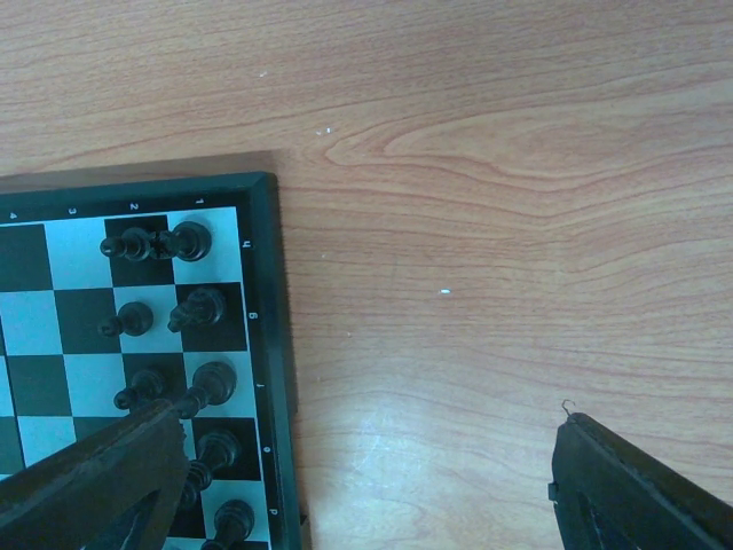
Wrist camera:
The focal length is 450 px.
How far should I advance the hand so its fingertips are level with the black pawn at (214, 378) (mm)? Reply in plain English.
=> The gripper's remaining advance to be level with the black pawn at (214, 378) is 83 millimetres.
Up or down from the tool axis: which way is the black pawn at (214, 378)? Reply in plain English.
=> To aim directly at the black pawn at (214, 378), the end effector must shift, in its own frame, down.
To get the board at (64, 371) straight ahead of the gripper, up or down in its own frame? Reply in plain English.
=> To aim directly at the board at (64, 371), the end effector must shift, in its own frame, down.
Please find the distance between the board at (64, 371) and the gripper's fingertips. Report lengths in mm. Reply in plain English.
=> The straight-line distance between the gripper tips and the board at (64, 371) is 192 millimetres.
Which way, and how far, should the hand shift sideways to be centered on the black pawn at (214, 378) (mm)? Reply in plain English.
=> The left/right displacement of the black pawn at (214, 378) relative to the tool tip is 69 millimetres left.
